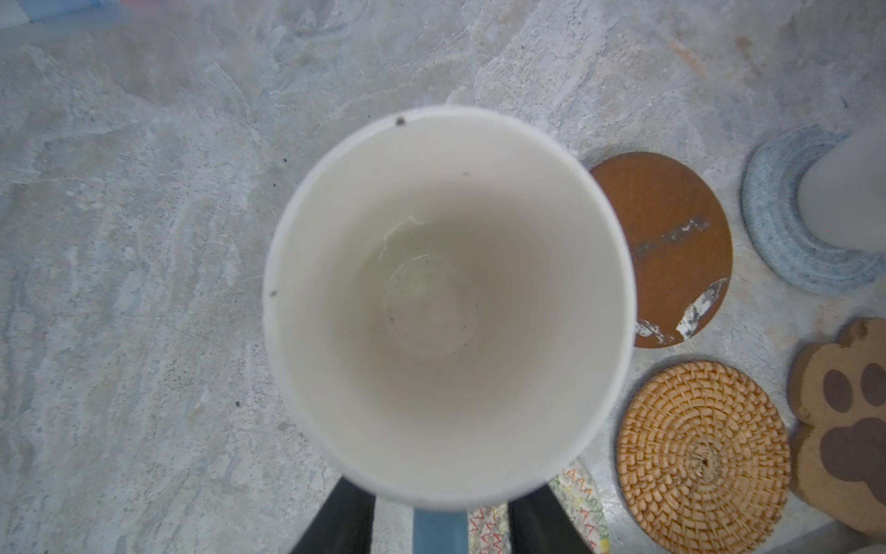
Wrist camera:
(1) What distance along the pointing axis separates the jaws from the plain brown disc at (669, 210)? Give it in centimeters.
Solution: The plain brown disc at (669, 210) is 12.2 centimeters ahead.
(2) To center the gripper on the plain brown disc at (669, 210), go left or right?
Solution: For the plain brown disc at (669, 210), it's right.
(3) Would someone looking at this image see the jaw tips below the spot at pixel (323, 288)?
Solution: Yes.
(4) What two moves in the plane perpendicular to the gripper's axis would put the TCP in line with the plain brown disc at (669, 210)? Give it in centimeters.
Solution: To line the gripper up with the plain brown disc at (669, 210) in its own frame, it should move 14.2 centimeters to the right and 4.1 centimeters up.
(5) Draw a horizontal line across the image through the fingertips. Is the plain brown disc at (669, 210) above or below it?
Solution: The plain brown disc at (669, 210) appears above the fingertips in the image.
